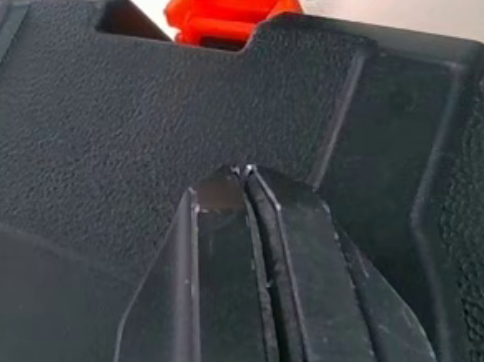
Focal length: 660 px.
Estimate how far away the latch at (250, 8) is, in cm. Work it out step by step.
Actual size: about 2.9 cm
Edge pixels: (165, 8), (301, 8)
Apparent size = 301 - 165 = 136 px
Depth = focal length * actual size / apparent size = 660 * 2.9 / 136 = 14.1 cm
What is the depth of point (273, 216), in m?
0.081
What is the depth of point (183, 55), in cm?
12.8
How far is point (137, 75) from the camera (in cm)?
13.0
